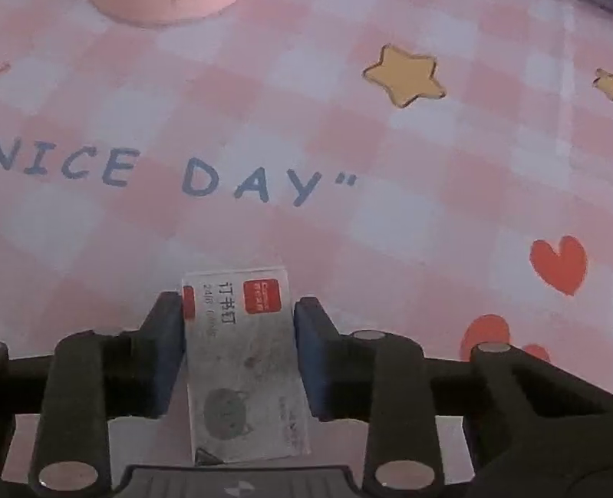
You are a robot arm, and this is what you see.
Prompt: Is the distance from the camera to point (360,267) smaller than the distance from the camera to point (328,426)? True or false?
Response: False.

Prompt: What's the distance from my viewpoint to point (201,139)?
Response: Approx. 214mm.

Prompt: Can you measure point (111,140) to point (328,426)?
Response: Approx. 134mm.

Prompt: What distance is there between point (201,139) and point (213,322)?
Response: Approx. 97mm.

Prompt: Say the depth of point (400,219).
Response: Approx. 207mm.

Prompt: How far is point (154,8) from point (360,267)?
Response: Approx. 143mm.

